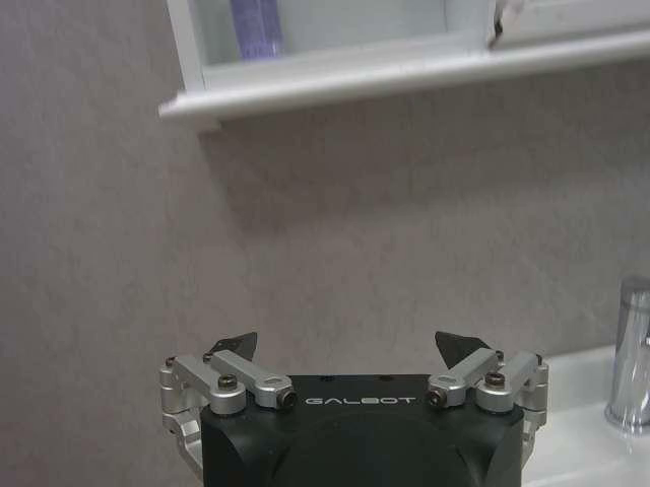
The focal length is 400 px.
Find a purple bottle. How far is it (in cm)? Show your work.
Location: (256, 17)
Edge pixels: (236, 30), (279, 24)
Apparent size = sqrt((279 - 236)^2 + (30 - 24)^2) = 43 px
Physical size: about 4.1 cm
Distance = focal length * physical size / apparent size = 400 * 4.1 / 43 = 38.1 cm
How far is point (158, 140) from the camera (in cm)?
46.2
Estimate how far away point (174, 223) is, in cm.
48.3
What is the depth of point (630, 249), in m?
0.541
